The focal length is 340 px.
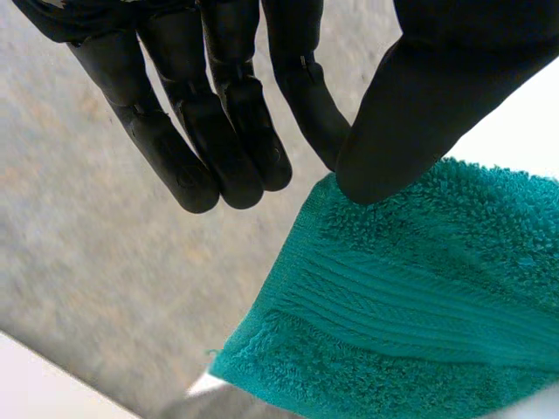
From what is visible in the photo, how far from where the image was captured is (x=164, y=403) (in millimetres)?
580

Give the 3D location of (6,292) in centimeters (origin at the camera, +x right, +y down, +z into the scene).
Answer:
(-39.3, 11.6, 48.7)

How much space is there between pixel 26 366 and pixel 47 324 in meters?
0.064

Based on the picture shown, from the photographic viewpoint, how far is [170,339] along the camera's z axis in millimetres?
564

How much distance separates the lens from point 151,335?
1.819 ft

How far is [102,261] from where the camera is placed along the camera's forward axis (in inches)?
20.24

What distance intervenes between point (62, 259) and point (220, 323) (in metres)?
0.261

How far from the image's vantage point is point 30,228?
480 millimetres

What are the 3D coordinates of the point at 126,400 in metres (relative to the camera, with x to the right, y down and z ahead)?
(-0.256, 0.312, 0.564)

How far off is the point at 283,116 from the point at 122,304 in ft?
1.276

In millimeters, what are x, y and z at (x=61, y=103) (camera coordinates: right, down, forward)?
(-297, -148, 462)

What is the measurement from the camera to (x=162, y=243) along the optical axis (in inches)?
20.94

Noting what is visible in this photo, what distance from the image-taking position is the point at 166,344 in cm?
56.3

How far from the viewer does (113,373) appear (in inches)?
21.66

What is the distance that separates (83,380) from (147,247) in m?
0.240

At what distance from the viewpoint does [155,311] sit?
549 mm

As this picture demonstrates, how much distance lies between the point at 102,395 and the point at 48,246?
0.857 ft

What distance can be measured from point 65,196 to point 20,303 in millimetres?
171
